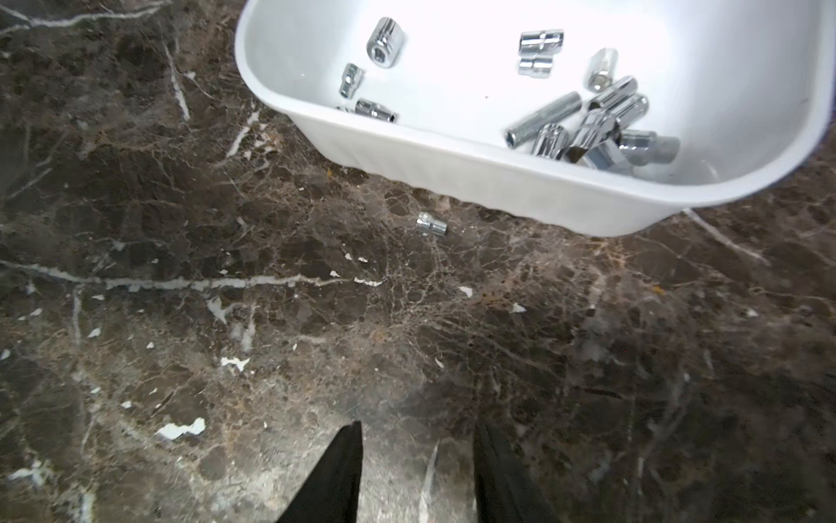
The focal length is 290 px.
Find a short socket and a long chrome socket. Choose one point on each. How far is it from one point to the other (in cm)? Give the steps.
Short socket: pixel (387, 39), depth ≈ 20.2 cm
Long chrome socket: pixel (553, 137), depth ≈ 16.8 cm
Gap across the image ≈ 12.4 cm
Depth gap = 20.2 − 16.8 = 3.4 cm
Total distance = √(gap across the image² + depth gap²) = √(12.4² + 3.4²) = 12.9 cm
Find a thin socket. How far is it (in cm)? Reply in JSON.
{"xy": [564, 106], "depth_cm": 17.3}
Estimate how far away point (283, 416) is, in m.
0.165
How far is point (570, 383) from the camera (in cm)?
14.7
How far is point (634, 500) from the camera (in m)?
0.132
